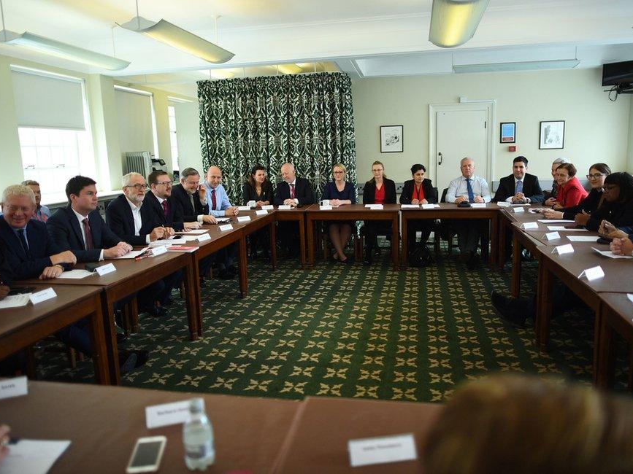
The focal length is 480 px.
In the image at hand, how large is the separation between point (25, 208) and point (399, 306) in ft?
9.93

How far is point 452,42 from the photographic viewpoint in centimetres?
489

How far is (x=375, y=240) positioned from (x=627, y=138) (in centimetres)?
519

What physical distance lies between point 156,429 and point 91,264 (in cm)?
210

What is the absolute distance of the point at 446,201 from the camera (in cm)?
638

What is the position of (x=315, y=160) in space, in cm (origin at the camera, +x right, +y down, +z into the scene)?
(-1, -125, 774)

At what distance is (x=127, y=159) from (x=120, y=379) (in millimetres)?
5381

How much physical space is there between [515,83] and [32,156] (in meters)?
7.66

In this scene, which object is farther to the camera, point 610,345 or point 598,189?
point 598,189

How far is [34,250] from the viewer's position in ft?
10.1

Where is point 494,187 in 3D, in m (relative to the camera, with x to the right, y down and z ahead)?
(3.27, -0.92, 8.70)

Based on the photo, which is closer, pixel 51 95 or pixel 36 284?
pixel 36 284

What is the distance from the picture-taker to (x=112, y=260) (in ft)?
10.9

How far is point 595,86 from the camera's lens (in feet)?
26.5

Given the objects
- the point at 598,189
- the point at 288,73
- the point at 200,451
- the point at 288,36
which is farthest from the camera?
the point at 288,73

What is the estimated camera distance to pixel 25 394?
4.80 feet

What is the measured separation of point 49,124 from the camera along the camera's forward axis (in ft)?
20.4

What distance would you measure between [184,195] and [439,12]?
3.27m

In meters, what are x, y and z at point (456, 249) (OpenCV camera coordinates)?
(2.01, 0.18, 6.80)

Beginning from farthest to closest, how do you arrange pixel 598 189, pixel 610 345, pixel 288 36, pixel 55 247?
pixel 288 36 → pixel 598 189 → pixel 55 247 → pixel 610 345

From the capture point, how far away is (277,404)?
4.48ft

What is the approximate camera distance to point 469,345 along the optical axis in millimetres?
3436

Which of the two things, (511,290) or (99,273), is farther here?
(511,290)
